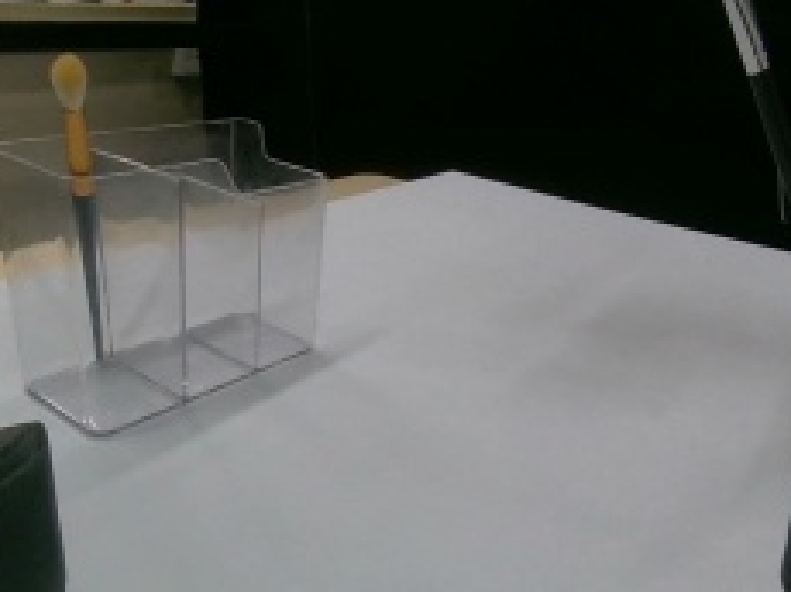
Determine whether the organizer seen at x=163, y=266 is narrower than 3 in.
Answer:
No.
